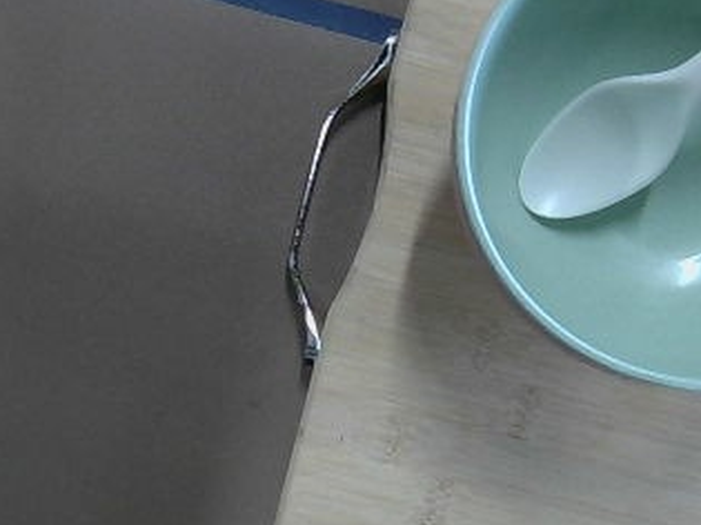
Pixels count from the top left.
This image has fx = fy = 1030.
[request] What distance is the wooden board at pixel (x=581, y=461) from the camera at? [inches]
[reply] Approximately 13.5 in.
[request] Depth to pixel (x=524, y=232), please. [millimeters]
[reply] Around 317 mm.
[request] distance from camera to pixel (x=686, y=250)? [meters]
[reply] Close to 0.329 m.
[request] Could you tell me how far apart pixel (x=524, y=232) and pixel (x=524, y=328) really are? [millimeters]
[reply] My estimate is 43 mm.
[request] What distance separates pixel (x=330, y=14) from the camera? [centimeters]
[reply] Close to 36.5 cm.
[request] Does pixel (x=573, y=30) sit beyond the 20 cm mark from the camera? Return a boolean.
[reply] True
